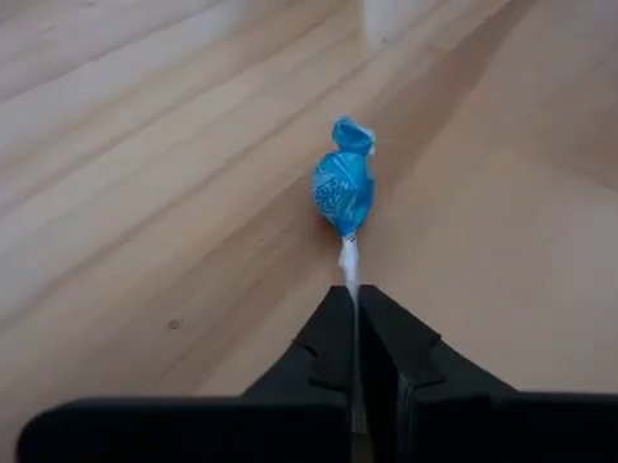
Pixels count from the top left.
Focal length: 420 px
As the crow flies, the surface at (551,205) to the surface at (28,389) is 159 millimetres.
Between the surface at (551,205) and the surface at (419,404), the object deeper in the scene is the surface at (551,205).
Seen from the camera, the surface at (384,121) lies at a depth of 162 millimetres.
Between the surface at (204,162) and the surface at (384,121), the distance is 70 millimetres.
